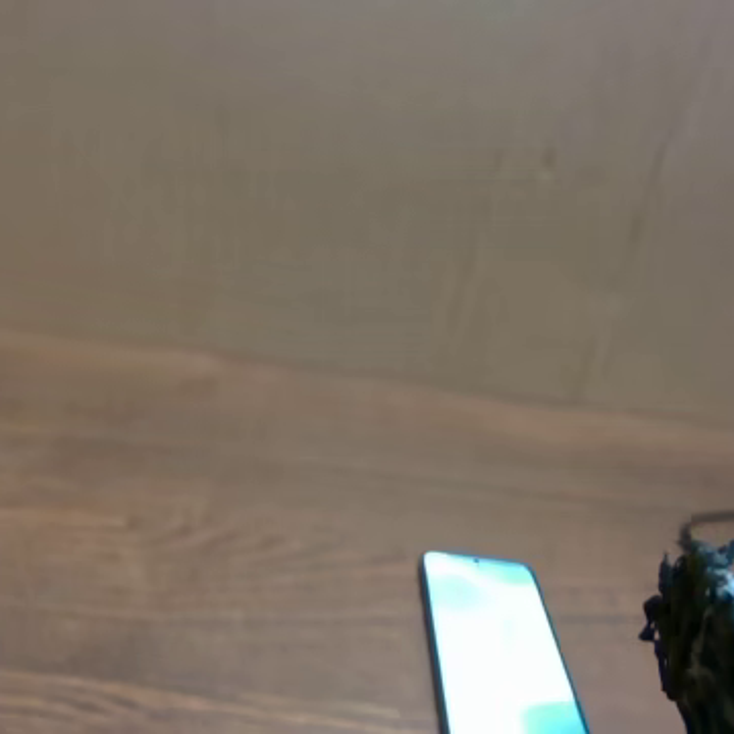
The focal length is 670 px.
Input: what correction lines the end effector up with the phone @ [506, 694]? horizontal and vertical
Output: right 0.109 metres / down 0.238 metres
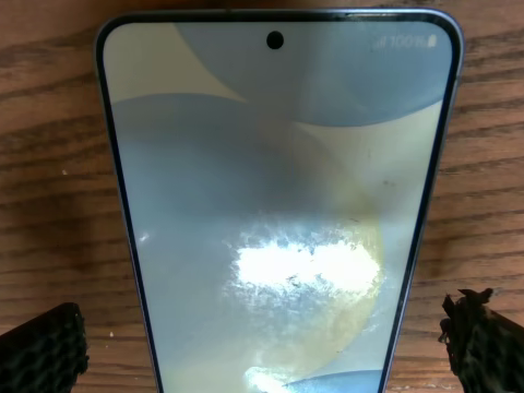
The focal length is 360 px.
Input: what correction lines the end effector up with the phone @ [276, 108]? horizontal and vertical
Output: right 0.005 metres / up 0.056 metres
